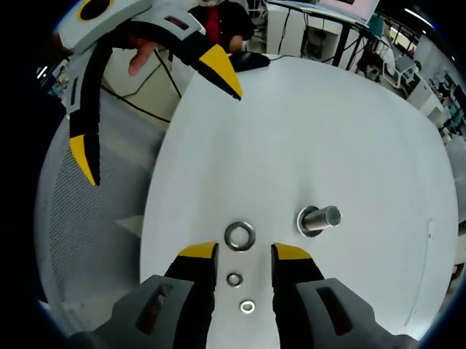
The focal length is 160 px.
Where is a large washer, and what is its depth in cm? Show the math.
Pixel: (239, 235)
Edge pixels: (224, 236), (255, 236)
Size in the image = 255 − 224 = 31 px
Physical size ≈ 3.4 cm
Depth = focal length × physical size ÷ size in the image = 160 × 3.4 ÷ 31 = 17.5 cm
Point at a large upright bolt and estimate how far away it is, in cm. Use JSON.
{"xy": [318, 219], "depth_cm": 11.3}
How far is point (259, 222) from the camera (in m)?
0.168
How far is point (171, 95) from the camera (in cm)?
114.2
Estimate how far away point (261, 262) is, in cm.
15.1
